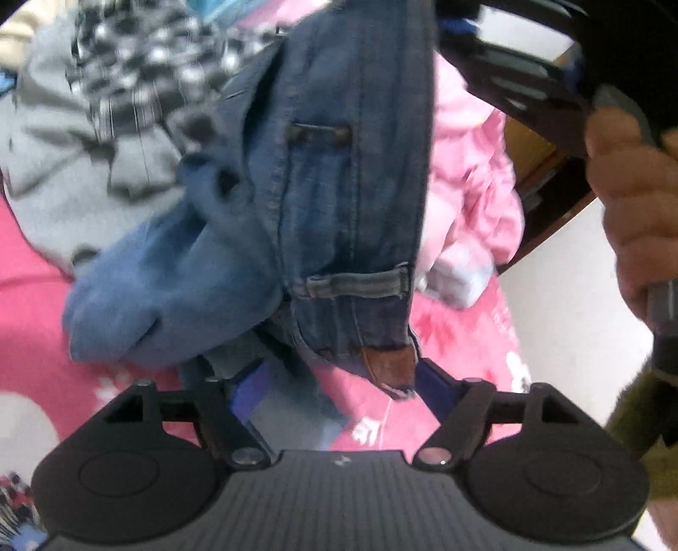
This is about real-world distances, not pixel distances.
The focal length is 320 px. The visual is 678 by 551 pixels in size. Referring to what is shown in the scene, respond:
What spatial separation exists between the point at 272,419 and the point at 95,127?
1.240ft

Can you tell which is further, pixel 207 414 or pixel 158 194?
pixel 158 194

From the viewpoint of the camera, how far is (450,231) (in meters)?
0.560

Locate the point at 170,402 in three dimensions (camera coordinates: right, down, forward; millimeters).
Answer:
(-53, 34, 85)

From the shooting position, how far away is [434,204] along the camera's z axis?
51.0 cm

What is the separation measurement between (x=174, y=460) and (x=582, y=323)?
2002mm

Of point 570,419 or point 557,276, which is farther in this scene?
point 557,276

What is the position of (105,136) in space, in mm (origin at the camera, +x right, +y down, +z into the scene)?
(-275, -183, 262)

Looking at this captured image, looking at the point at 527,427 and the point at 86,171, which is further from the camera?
the point at 86,171

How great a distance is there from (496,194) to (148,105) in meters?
0.906

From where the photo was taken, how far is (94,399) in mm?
177

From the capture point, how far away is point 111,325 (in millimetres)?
165

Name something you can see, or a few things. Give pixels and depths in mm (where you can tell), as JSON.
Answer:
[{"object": "pink bedsheet", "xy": [34, 305]}, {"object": "grey garment", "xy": [85, 170], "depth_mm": 250}]

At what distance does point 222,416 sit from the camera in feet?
0.259

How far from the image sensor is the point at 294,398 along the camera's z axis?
0.943 feet

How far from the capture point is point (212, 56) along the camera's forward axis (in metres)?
0.287

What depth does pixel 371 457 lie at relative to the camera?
0.063 metres

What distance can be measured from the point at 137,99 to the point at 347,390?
0.415 m
